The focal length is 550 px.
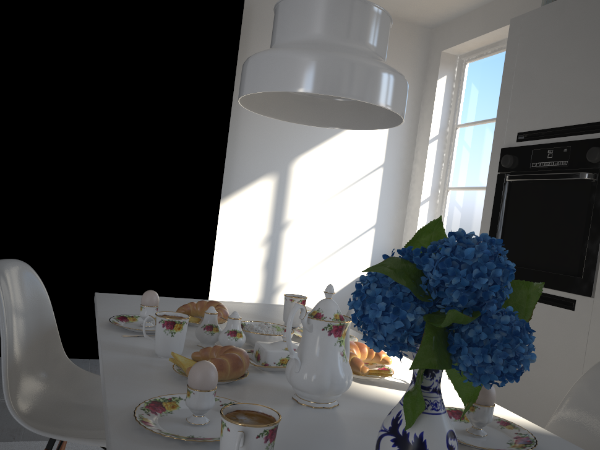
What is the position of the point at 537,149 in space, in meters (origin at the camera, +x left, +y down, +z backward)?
(-1.04, -0.33, -2.41)

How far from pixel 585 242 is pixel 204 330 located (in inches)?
62.2

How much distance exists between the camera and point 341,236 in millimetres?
4096

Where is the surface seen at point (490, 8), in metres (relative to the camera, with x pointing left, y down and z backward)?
(-1.24, -1.41, -3.65)

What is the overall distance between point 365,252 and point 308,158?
84 centimetres

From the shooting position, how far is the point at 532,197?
2426 mm

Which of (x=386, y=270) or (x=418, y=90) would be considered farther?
(x=418, y=90)

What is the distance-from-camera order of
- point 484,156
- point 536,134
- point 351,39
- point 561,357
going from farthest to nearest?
point 484,156 > point 536,134 > point 561,357 > point 351,39

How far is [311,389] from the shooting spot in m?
0.99

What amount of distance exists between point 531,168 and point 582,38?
553 mm

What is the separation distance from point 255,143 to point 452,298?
3.26 metres

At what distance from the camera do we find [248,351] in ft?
4.25

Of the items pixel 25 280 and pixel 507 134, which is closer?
pixel 25 280

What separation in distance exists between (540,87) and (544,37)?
23 centimetres

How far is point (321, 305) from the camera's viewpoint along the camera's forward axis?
3.40ft

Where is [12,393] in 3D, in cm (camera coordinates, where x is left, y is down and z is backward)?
(72, 42, -135)

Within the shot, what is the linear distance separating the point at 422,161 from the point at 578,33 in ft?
6.24

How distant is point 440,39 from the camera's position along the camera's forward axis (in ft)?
13.6

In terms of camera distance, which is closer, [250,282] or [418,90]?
[250,282]

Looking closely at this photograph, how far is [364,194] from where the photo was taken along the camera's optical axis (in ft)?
13.6

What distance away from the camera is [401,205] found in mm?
4266

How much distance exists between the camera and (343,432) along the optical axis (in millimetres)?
909

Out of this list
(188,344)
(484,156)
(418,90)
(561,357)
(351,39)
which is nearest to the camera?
(351,39)
